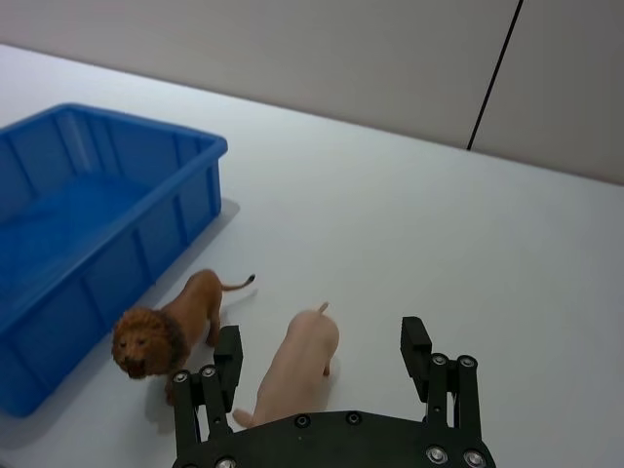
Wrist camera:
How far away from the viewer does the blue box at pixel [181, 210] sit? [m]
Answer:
0.295
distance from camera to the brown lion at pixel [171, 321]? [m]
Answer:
0.195
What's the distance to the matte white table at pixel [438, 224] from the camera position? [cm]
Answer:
37.6
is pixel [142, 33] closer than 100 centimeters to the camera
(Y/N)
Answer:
Y
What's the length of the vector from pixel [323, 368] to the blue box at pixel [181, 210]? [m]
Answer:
0.163
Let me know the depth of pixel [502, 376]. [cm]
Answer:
25.2
